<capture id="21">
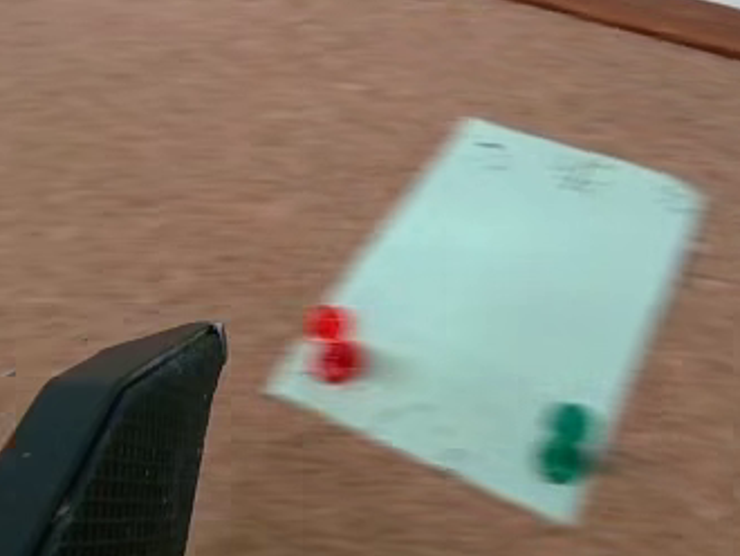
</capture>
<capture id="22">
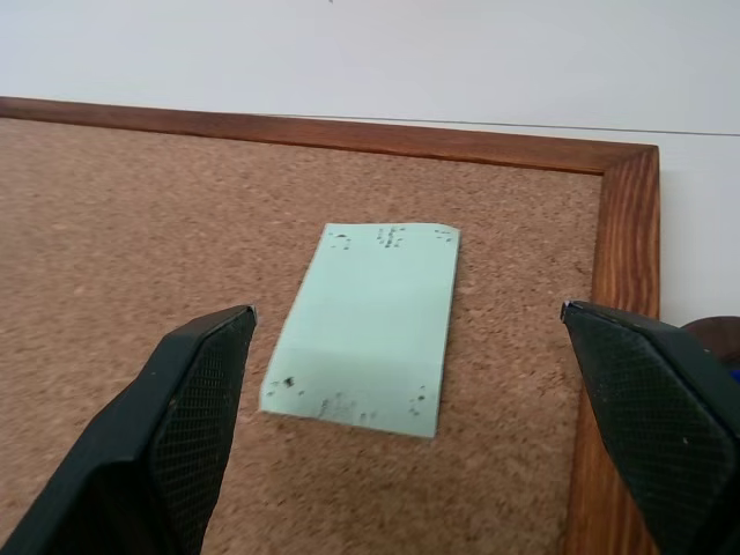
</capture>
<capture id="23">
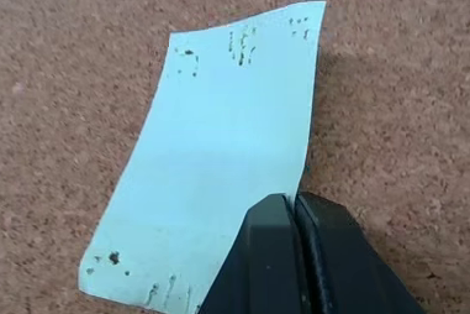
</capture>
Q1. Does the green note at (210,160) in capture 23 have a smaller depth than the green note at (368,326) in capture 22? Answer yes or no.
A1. yes

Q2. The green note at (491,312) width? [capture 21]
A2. 51 millimetres

